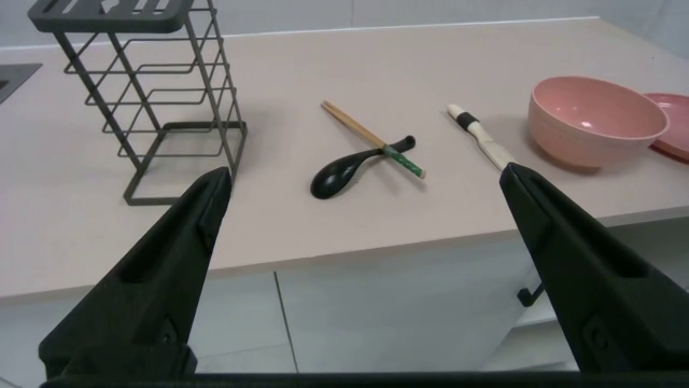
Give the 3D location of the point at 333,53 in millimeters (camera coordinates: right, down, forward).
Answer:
(-22, -291, 709)

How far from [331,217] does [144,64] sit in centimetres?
52.5

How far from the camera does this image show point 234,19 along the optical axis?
2.437 ft

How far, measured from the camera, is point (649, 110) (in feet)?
1.42

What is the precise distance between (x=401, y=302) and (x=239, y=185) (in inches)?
10.07

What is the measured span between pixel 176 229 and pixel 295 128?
0.42 meters

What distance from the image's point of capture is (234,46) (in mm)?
729

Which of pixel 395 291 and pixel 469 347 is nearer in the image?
pixel 395 291

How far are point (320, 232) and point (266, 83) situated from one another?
0.36 metres

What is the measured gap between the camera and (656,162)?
0.46m

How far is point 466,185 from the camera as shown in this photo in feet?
1.37

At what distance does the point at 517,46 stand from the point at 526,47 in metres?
0.02

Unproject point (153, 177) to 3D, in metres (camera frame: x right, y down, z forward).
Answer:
(-0.228, -0.025, 0.422)

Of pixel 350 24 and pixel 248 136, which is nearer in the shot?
pixel 248 136

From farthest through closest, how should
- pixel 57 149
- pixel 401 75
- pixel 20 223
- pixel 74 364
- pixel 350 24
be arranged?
pixel 350 24 → pixel 401 75 → pixel 57 149 → pixel 20 223 → pixel 74 364

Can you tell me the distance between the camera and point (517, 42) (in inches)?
29.93

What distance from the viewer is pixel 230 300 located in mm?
395

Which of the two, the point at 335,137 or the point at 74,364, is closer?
the point at 74,364

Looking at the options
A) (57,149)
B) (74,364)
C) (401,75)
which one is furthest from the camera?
(401,75)

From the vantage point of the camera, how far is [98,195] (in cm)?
40.4

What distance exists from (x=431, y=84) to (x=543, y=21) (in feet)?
1.60

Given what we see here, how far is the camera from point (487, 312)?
54.6 centimetres

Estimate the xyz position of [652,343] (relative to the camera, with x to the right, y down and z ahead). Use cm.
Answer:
(5.7, 2.7, 6.5)
